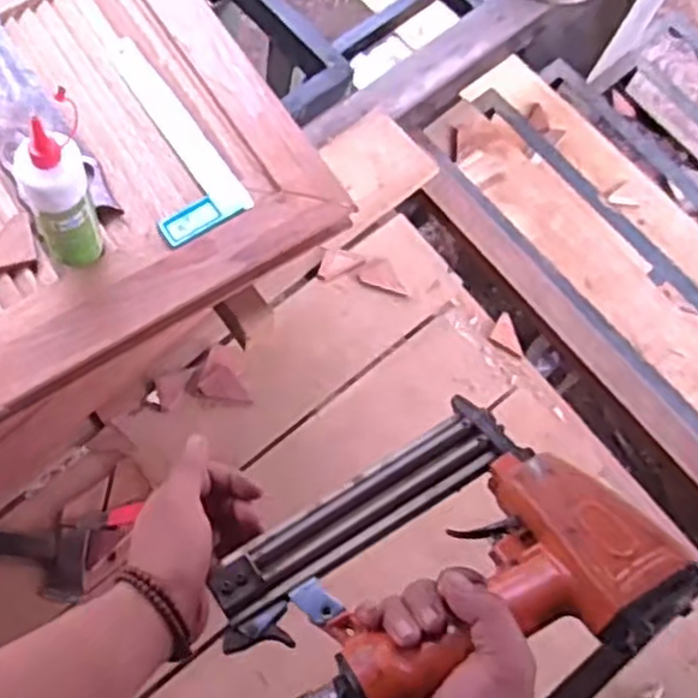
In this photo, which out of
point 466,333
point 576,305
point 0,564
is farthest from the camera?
point 576,305

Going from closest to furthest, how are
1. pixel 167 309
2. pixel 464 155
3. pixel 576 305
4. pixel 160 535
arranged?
pixel 160 535, pixel 167 309, pixel 576 305, pixel 464 155

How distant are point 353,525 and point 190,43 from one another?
74.3cm

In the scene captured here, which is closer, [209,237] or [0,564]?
[209,237]

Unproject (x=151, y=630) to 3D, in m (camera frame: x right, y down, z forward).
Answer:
(-0.112, 0.161, 0.439)

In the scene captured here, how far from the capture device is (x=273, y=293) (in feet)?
4.710

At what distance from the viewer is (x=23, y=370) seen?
85.7cm

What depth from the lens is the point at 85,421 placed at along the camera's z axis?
1.340m

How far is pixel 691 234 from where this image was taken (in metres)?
1.928

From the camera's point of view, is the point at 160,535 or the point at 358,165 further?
the point at 358,165

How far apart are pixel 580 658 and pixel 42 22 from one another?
1.222 metres

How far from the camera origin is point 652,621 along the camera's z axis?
44.7cm

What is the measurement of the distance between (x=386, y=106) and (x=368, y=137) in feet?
0.249

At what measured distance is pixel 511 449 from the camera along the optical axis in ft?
1.705

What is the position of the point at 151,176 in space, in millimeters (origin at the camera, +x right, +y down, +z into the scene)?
(-243, -213, 972)

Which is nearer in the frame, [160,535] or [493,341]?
[160,535]

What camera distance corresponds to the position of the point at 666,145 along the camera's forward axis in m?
2.312

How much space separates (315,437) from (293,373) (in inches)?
4.80

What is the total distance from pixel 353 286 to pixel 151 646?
3.559 ft

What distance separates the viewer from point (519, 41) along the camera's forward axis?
1.827m

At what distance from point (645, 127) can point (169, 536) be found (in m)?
2.129

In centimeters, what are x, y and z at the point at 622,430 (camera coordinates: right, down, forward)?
(65.2, 20.4, 209.3)

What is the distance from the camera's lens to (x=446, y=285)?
1.507m
